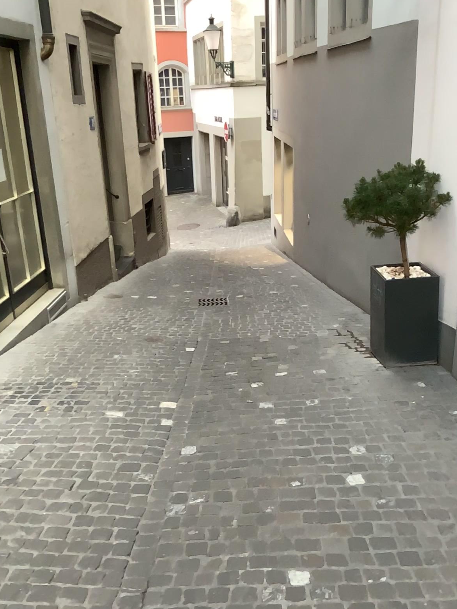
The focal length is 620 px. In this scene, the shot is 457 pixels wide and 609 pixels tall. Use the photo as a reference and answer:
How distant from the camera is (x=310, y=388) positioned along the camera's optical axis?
440 centimetres

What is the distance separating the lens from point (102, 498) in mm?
2971

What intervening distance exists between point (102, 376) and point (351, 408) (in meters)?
1.92

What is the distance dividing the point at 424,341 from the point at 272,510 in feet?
7.92

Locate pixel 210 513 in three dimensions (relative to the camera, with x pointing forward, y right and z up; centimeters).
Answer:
(282, -8, -96)

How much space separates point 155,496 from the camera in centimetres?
300

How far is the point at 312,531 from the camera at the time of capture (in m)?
2.62

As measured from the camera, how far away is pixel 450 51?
14.2ft

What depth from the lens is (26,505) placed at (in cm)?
291

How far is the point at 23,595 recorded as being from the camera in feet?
7.54

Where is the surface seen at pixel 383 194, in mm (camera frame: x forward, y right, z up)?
(4657, 1152, 814)

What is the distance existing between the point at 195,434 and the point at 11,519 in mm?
1222

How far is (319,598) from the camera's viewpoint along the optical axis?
2.20 m

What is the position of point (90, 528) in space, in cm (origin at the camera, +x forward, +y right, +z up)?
(272, -61, -98)

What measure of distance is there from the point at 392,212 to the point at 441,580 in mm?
2862

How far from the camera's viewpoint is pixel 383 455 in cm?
329
